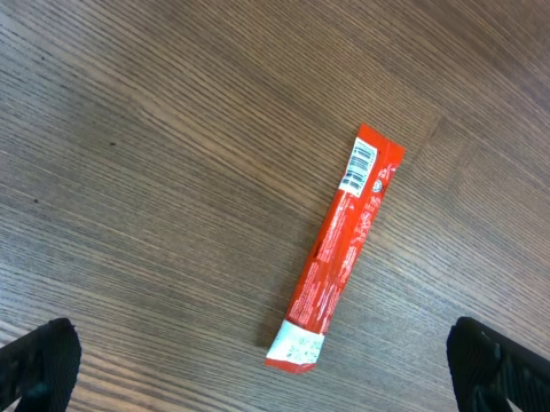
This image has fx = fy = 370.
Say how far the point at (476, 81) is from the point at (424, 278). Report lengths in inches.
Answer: Roughly 5.4 in in a straight line.
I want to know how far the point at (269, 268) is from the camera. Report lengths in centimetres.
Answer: The camera is 22.2 cm from the point at (269, 268).
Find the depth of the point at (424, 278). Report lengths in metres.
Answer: It's 0.258 m away.
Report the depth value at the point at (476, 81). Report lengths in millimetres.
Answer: I'd say 247 mm.
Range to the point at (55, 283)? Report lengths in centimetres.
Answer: 18.8 cm or so.
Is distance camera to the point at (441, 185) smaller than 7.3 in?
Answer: Nope
